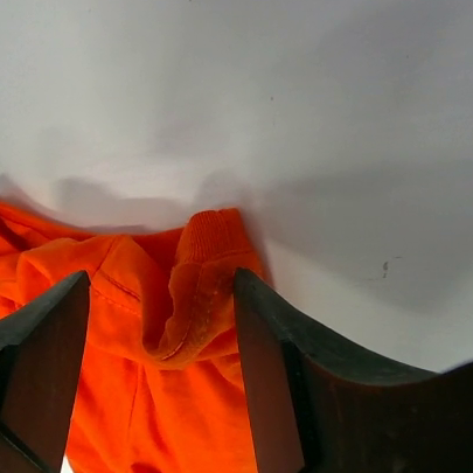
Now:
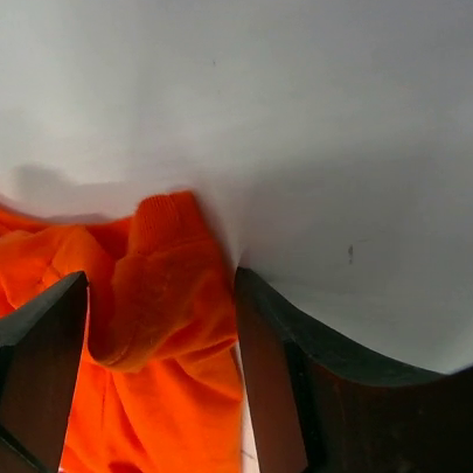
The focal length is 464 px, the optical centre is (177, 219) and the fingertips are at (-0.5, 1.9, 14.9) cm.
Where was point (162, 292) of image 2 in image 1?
[213, 296]
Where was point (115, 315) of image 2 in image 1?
[171, 316]
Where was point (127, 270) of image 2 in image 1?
[183, 275]
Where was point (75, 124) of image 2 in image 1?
[122, 142]
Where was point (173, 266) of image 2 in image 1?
[223, 274]
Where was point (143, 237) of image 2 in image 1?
[195, 247]
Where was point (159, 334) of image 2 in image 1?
[208, 334]
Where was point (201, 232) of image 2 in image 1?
[246, 245]
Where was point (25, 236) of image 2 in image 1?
[72, 243]
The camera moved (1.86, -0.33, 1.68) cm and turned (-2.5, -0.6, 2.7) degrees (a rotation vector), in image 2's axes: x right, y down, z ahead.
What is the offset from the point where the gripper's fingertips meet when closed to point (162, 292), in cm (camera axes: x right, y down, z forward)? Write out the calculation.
In image 1: (213, 296)
Lens distortion: small
Corrected for the turn = (213, 296) rotated by (2.5, 0.6, -2.7) degrees = (221, 274)
Parallax in x = 221 - 162 = 59 px
Pixels from centre = 221 - 177 = 44 px
Depth = (focal length * move right - pixels from centre * move ahead) / parallax = (464 * 1.86 - 44 * 1.68) / 59 = (863.04 - 73.92) / 59 = 789.12 / 59 = 13.4 cm
Right of the camera = (x - centre x) * depth / focal length = (162 - 177) * 13.4 / 464 = -0.4 cm
Down from the camera = (y - centre y) * depth / focal length = (292 - 219) * 13.4 / 464 = 2.1 cm
Offset = (right, down, depth) - fingertips = (-0.4, 2.1, 13.4) - (-0.5, 1.9, 14.9) = (0.1, 0.2, -1.5) cm
Between the fingers? maybe
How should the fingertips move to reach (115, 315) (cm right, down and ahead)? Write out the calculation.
In image 1: (171, 316)
Lens distortion: small
Corrected for the turn = (171, 316) rotated by (2.5, 0.6, -2.7) degrees = (180, 295)
Parallax in x = 180 - 115 = 65 px
Pixels from centre = 180 - 177 = 3 px
Depth = (focal length * move right - pixels from centre * move ahead) / parallax = (464 * 1.86 - 3 * 1.68) / 65 = (863.04 - 5.04) / 65 = 858 / 65 = 13.2 cm
Right of the camera = (x - centre x) * depth / focal length = (115 - 177) * 13.2 / 464 = -1.8 cm
Down from the camera = (y - centre y) * depth / focal length = (315 - 219) * 13.2 / 464 = 2.7 cm
Offset = (right, down, depth) - fingertips = (-1.8, 2.7, 13.2) - (-0.5, 1.9, 14.9) = (-1.3, 0.8, -1.7) cm
Between the fingers? yes
